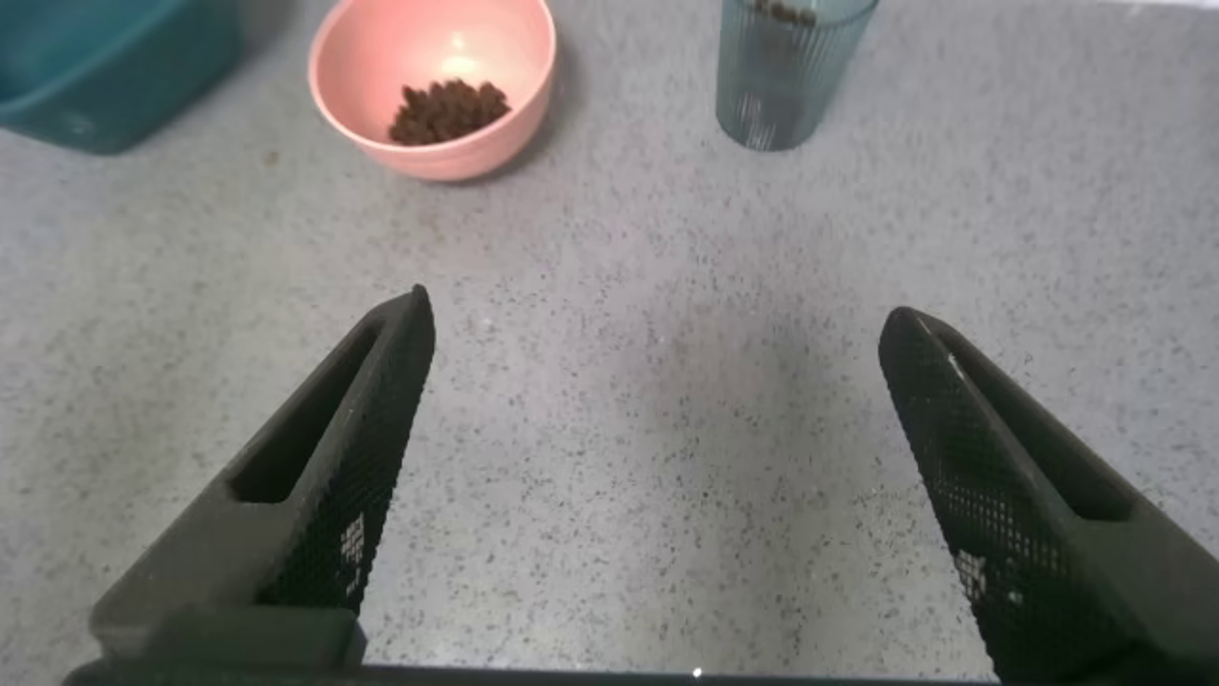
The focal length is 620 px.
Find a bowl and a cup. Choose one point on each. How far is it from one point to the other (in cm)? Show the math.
Bowl: at (515, 58), depth ≈ 42.0 cm
Cup: at (791, 67), depth ≈ 33.9 cm
Gap across the image ≈ 16.9 cm
Depth gap = 42.0 − 33.9 = 8.1 cm
Straight-line distance = √(gap across the image² + depth gap²) = √(16.9² + 8.1²) = 18.7 cm
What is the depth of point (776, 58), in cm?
33.5
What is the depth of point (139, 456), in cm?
36.6
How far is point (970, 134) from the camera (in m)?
0.41
